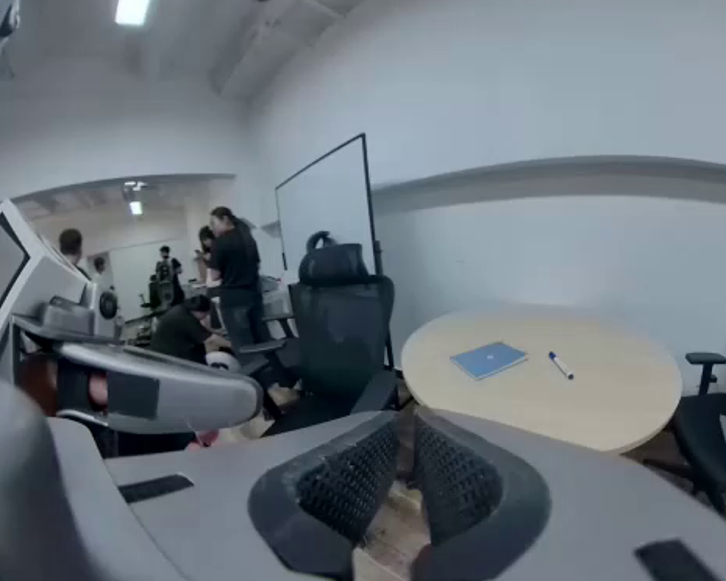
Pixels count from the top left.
What's the camera depth reading for the spot at pixel (567, 292), in meters? Format: JSON Answer: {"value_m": 0.97}
Identify the one closer to the camera: the spot at pixel (498, 391) or the spot at pixel (325, 292). Format: JSON Answer: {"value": "spot at pixel (498, 391)"}
Where in the image can you see the whiteboard? Format: JSON Answer: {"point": [325, 196]}
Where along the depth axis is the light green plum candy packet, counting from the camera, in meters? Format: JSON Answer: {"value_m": null}
